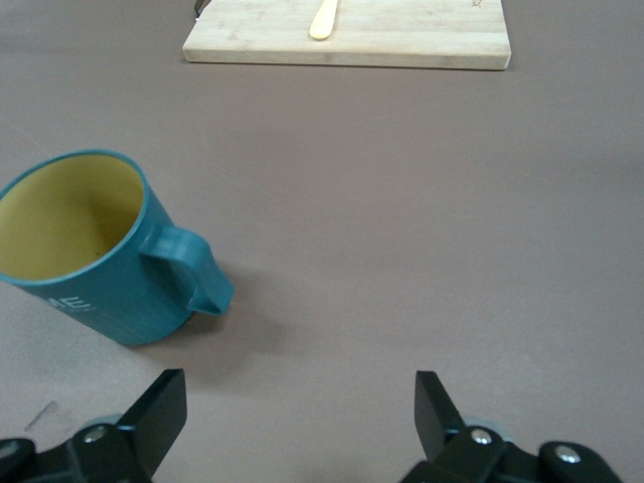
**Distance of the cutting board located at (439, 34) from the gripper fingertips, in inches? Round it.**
~15 in.

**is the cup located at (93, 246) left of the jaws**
Yes.

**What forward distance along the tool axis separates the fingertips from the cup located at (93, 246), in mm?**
~95 mm.

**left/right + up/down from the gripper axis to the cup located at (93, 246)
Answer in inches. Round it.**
Left: 6 in / up: 2 in.

